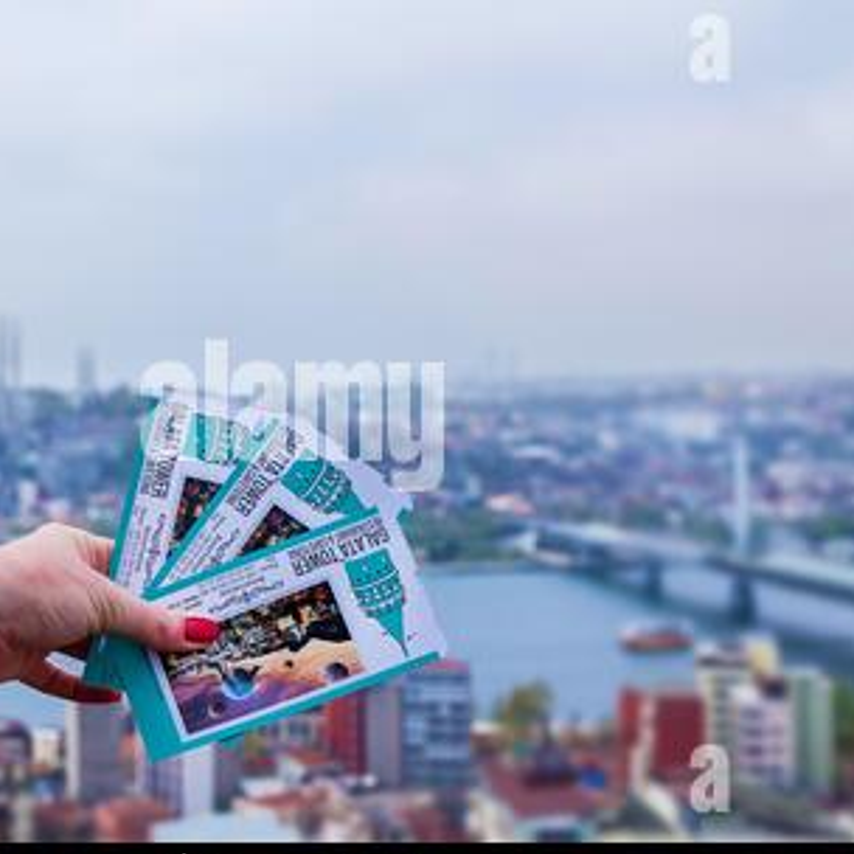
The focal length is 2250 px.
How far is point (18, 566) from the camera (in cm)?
100.4
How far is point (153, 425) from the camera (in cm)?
112.3
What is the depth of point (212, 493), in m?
1.094
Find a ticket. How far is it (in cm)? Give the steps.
Pixel: (285, 633)
Endpoints: (130, 706), (414, 571)
Apparent size = √((414 − 130)² + (706 − 571)²) = 314 px
True size ≈ 15.0 cm
Depth = focal length × true size / apparent size = 2250 × 15.0 / 314 = 107.5 cm
